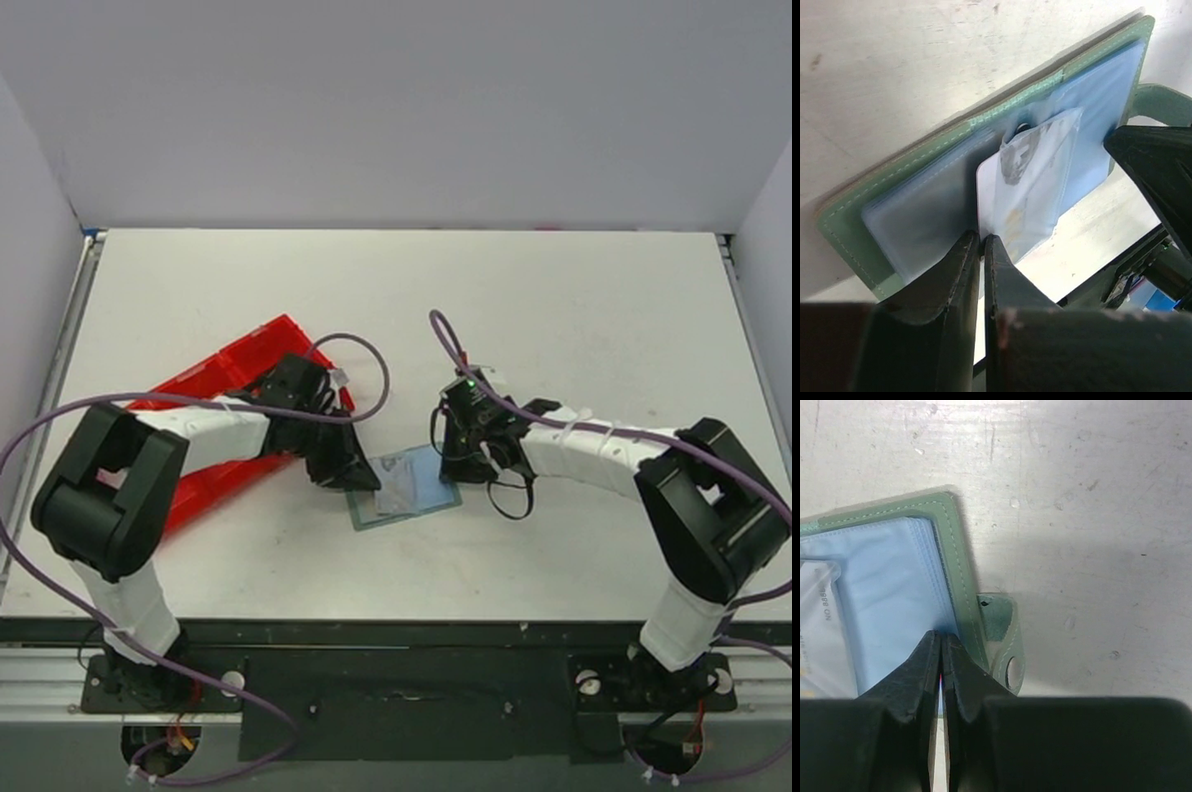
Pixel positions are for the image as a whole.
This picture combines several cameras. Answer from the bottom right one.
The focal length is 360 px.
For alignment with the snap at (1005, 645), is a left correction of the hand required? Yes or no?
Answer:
no
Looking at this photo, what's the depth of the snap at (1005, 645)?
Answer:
About 0.145 meters.
